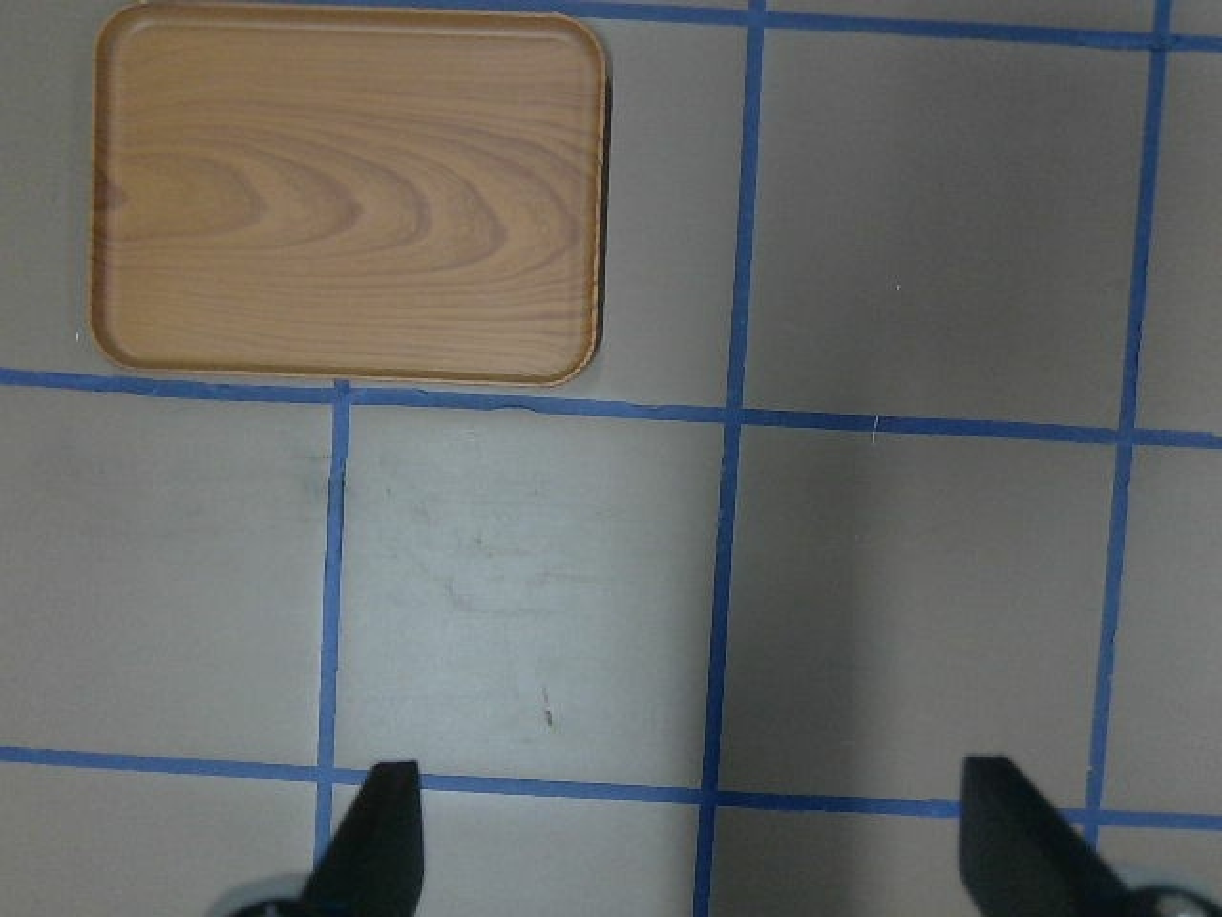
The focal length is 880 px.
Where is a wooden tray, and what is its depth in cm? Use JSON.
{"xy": [340, 191], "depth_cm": 53.5}
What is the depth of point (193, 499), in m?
0.55
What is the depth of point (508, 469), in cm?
54.3
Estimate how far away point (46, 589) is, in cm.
54.9
